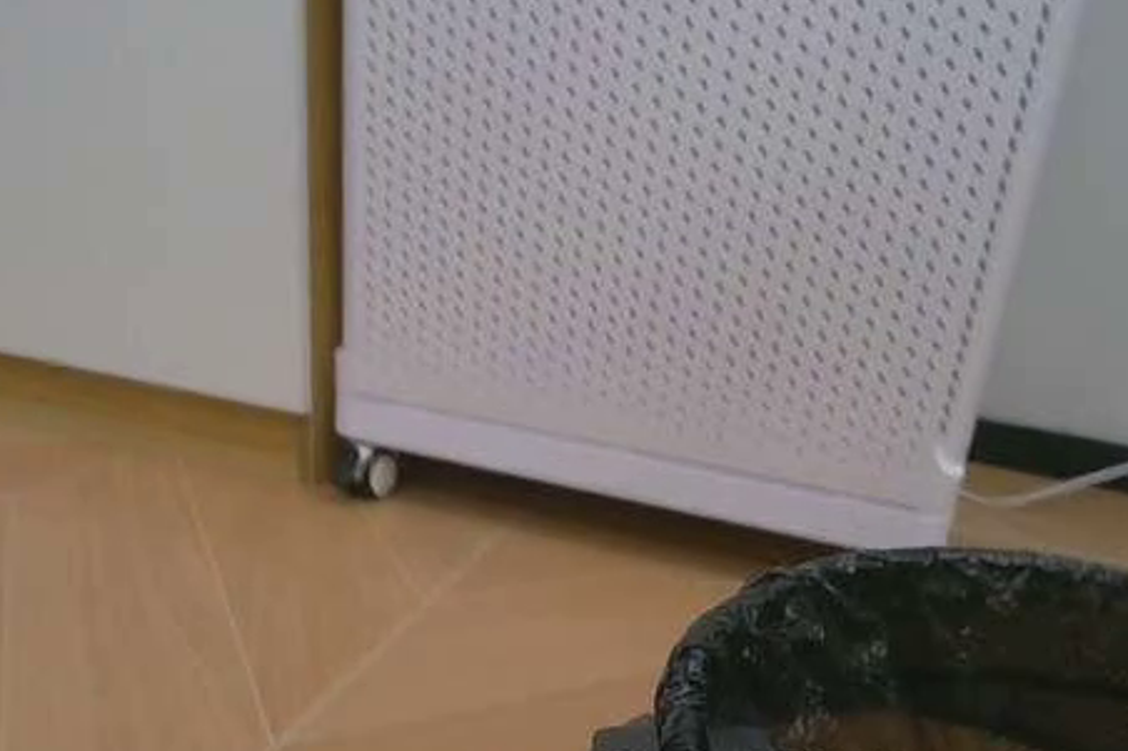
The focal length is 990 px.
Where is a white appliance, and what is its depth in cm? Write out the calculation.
Location: (690, 168)
Edges: (348, 214), (1019, 227)
Size in the image = √((1019 − 348)² + (227 − 214)²) = 671 px
Actual size ≈ 54.2 cm
Depth = focal length × actual size / size in the image = 990 × 54.2 / 671 = 80.0 cm
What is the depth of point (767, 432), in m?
0.810
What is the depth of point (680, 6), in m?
0.711
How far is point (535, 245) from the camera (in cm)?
80.9
